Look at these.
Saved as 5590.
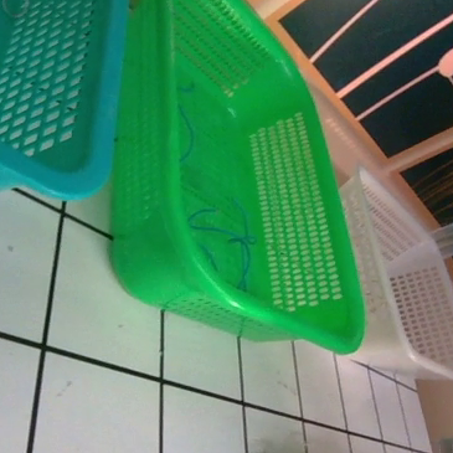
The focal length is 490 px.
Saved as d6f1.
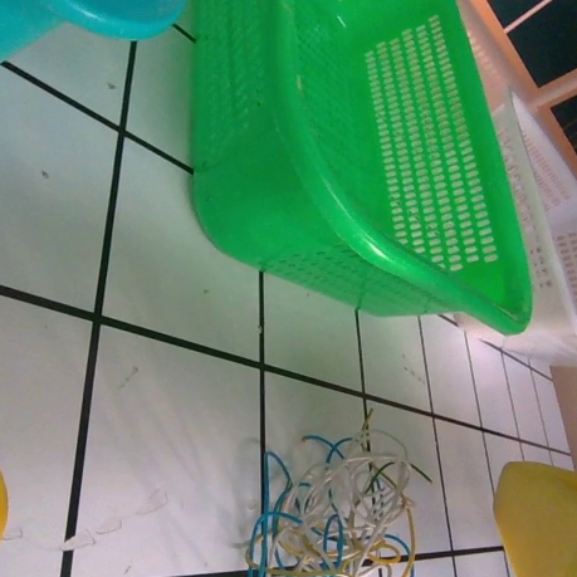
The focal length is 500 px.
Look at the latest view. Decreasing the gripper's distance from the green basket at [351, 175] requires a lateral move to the right.
